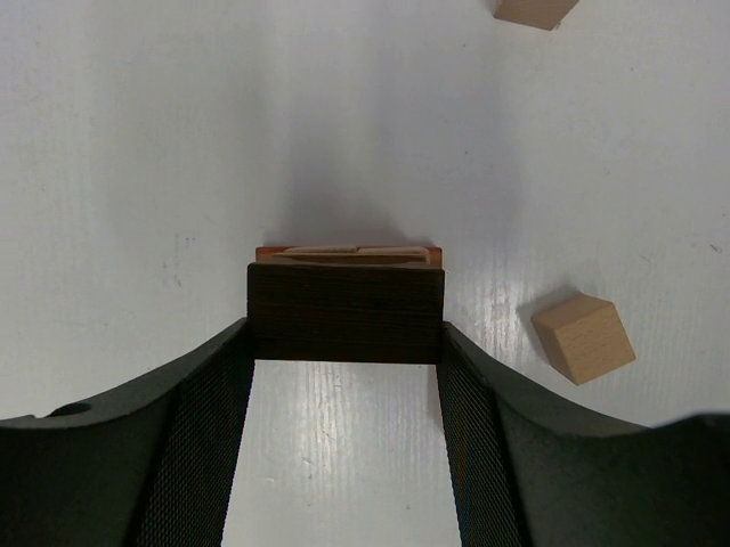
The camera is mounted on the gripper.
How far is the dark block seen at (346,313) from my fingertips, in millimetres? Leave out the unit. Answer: 18
